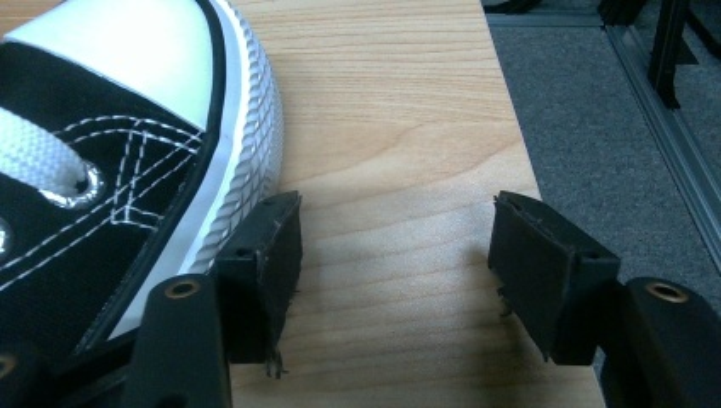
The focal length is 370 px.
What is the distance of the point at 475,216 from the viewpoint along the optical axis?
4.61 inches

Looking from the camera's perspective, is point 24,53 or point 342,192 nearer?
point 24,53

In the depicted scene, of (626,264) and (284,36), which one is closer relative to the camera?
(284,36)

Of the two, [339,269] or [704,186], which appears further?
[704,186]

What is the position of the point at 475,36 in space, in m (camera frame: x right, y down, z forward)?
(0.050, -0.072, 0.160)

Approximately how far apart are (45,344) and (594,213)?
2.782 ft

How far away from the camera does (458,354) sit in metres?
0.097

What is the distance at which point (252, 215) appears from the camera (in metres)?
0.084

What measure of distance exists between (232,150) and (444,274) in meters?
0.068

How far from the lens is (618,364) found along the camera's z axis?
0.205 feet

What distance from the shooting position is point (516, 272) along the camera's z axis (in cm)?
8.2

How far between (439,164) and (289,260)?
6.8 centimetres

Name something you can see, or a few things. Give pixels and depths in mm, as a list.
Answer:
- white-toed sneaker (128, 128): 82 mm

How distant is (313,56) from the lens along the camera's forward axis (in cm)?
15.5

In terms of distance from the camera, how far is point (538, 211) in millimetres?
81

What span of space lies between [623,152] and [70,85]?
969mm

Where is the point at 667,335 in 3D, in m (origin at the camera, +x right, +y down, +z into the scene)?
(0.043, 0.019, 0.051)

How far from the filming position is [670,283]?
61 mm
